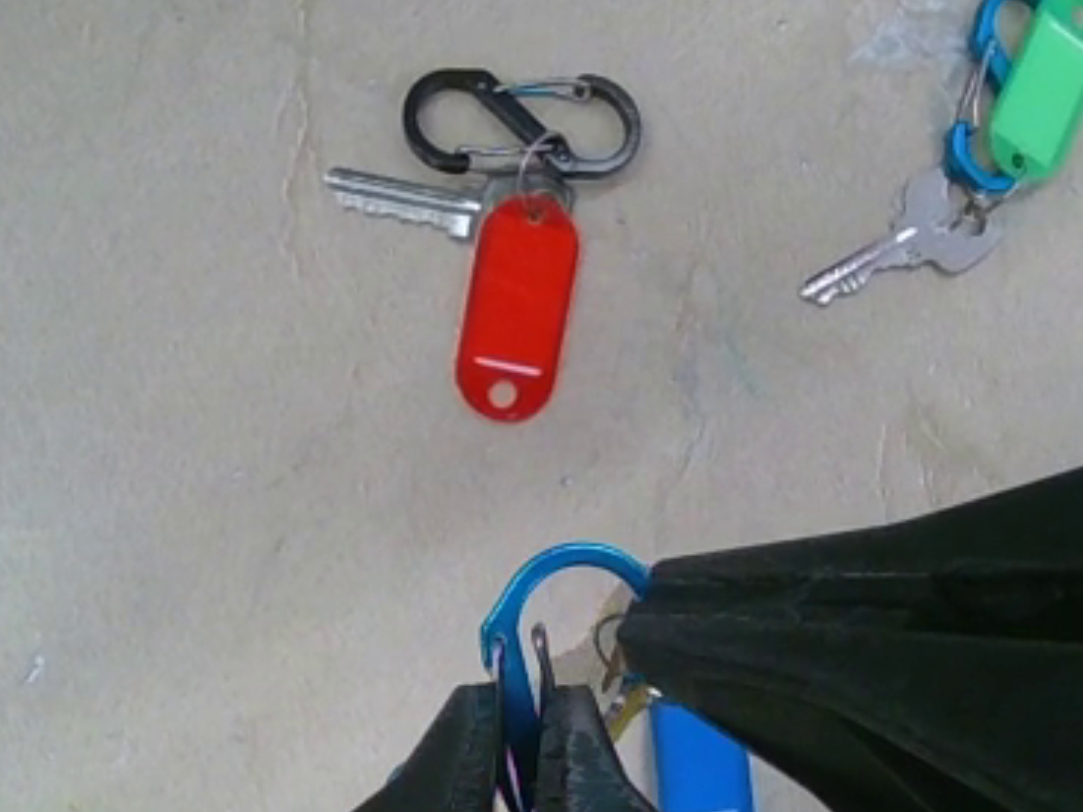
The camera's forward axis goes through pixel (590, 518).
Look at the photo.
Operator: Using the camera axes x right, y down, z forward, what are the x, y, z coordinates of the black carabiner in m?
Robot: (-0.009, -0.079, 0.245)
Operator: How many m is the blue clip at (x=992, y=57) from the camera along each axis? The axes are x right, y down, z forward; give signed x, y, z.
Robot: (0.096, -0.110, 0.272)
